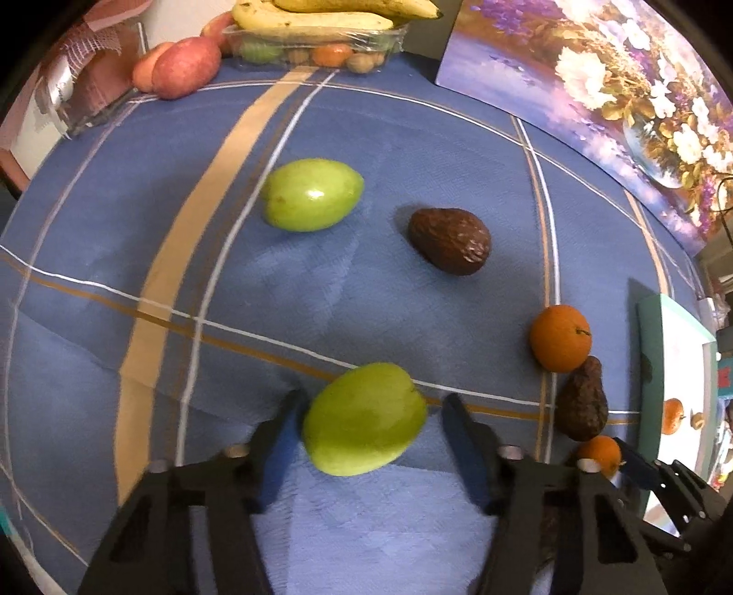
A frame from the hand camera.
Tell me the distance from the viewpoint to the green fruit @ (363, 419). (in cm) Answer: 9.2 cm.
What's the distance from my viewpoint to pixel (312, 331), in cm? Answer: 12.9 cm.
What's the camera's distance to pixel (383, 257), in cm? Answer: 14.3 cm.
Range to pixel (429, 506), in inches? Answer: 4.5 in.
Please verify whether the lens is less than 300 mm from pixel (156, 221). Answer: Yes.
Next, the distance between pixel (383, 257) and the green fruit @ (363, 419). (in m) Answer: 0.085 m.
